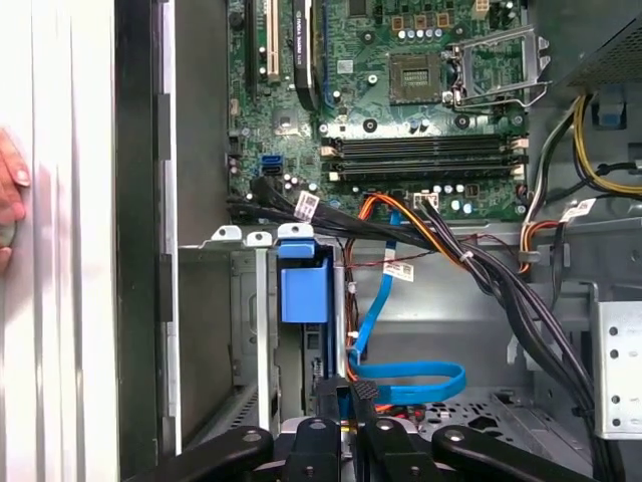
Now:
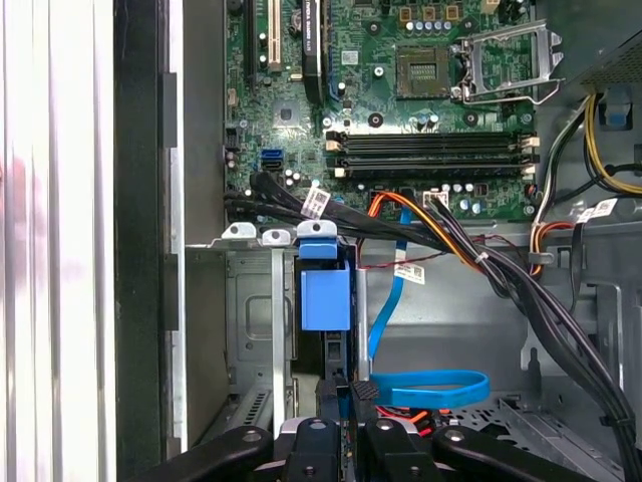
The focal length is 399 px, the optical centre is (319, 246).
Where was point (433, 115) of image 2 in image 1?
[425, 120]
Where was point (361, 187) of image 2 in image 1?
[356, 189]
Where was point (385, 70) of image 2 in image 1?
[379, 78]
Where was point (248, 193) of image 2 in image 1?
[249, 197]
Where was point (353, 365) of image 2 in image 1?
[332, 354]
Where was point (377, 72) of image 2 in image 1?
[371, 80]
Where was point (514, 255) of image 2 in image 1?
[506, 254]
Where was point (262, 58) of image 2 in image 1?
[262, 70]
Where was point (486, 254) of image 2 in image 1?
[470, 253]
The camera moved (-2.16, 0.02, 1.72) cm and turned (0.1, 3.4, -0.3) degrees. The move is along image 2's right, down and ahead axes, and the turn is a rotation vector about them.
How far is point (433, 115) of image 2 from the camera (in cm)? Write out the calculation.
Same point in image 1: (425, 120)
Lens distortion: small
With the camera's turn undone = (425, 120) rotated by (-0.1, -3.4, 0.3) degrees = (401, 123)
Disparity in x = 401 - 433 = -32 px
Pixels from centre = 401 - 319 = 82 px
Depth = (focal length × move right - pixels from centre × move ahead) / disparity = (399 × (-2.16) - 82 × 1.72) / (-32) = (-861.84 - 141.04) / (-32) = -1002.88 / (-32) = 31.3 cm
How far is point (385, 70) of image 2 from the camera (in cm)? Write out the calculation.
Same point in image 1: (379, 78)
Lens distortion: small
With the camera's turn undone = (379, 78) rotated by (-0.1, -3.4, 0.3) degrees = (356, 80)
Disparity in x = 356 - 385 = -29 px
Pixels from centre = 356 - 319 = 37 px
Depth = (focal length × move right - pixels from centre × move ahead) / disparity = (399 × (-2.16) - 37 × 1.72) / (-29) = (-861.84 - 63.64) / (-29) = -925.48 / (-29) = 31.9 cm
